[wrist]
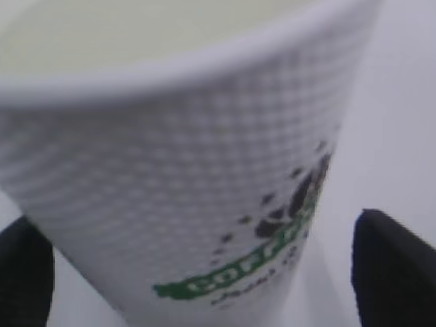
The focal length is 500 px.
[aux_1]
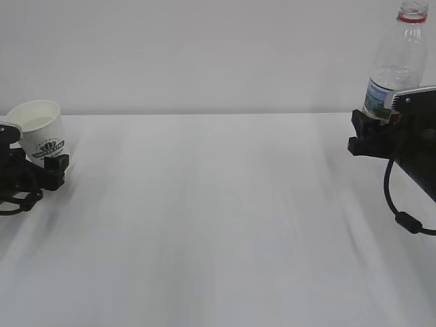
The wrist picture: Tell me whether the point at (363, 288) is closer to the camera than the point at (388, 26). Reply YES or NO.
YES
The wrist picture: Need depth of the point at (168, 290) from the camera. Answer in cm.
Close to 9.7cm.
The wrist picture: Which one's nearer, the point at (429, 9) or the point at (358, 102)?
That would be the point at (358, 102).
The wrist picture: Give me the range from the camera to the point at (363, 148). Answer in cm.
I'd estimate 19.1cm.
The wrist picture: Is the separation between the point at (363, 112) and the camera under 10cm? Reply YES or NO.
NO
